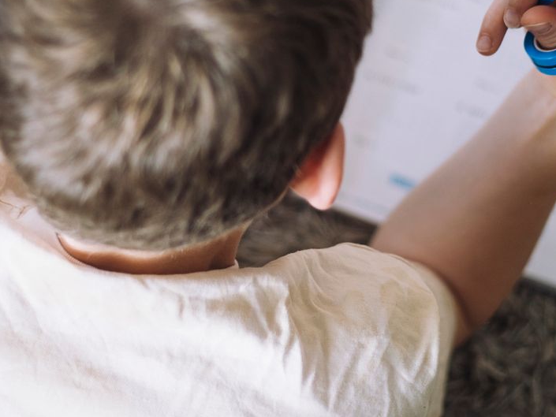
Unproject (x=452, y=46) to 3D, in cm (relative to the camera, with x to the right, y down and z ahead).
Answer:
(14, -13, 73)

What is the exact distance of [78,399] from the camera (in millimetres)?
445

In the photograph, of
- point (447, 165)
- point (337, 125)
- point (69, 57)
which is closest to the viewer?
point (69, 57)

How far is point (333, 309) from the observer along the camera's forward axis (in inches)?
19.1

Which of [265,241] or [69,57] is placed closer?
[69,57]

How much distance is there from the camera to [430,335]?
51cm

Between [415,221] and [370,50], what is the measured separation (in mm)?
159

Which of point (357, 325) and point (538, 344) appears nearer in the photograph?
point (357, 325)

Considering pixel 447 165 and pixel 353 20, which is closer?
pixel 353 20

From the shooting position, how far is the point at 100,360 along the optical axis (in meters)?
0.44

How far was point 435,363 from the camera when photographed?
500 mm

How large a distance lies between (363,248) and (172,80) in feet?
0.85

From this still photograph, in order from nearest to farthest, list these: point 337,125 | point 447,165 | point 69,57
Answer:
point 69,57
point 337,125
point 447,165

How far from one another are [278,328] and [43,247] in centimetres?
12

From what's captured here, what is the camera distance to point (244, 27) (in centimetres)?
33

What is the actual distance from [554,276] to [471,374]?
104mm

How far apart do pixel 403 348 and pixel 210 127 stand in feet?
0.65

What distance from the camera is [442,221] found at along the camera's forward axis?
642 millimetres

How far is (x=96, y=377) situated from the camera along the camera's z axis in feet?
1.46

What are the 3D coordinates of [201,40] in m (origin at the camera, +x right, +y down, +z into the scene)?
(-0.03, -0.06, 0.33)

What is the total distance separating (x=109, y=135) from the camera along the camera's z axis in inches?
13.9

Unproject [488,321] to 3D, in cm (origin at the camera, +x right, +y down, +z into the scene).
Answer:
(17, 9, 76)

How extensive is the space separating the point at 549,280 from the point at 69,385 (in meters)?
0.43
